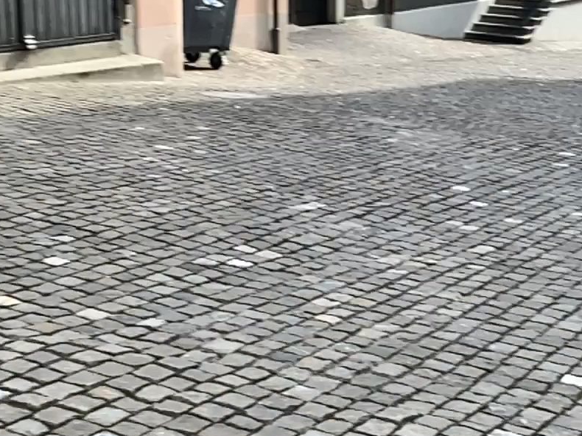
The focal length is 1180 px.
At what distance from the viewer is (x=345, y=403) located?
353 cm

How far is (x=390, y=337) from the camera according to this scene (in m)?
4.17

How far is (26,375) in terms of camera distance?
3644 millimetres

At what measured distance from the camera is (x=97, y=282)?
4.65m

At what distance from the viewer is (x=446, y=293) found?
4745 millimetres

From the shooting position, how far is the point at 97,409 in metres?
3.41
